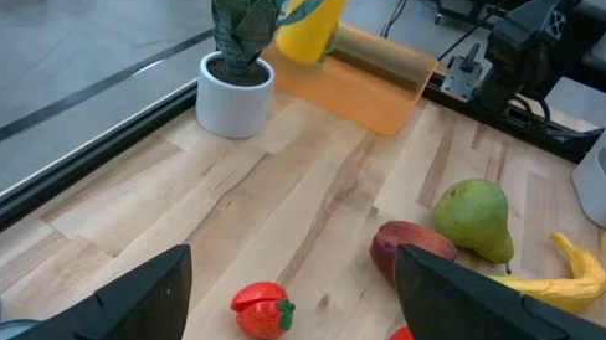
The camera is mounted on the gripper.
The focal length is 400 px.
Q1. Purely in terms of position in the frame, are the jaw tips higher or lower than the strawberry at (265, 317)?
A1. Higher

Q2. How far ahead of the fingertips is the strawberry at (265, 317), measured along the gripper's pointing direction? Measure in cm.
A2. About 16.4 centimetres

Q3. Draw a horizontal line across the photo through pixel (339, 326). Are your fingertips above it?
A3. Yes

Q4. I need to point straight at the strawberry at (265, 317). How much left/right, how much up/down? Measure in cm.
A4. Left by 0.6 centimetres; down by 14.6 centimetres

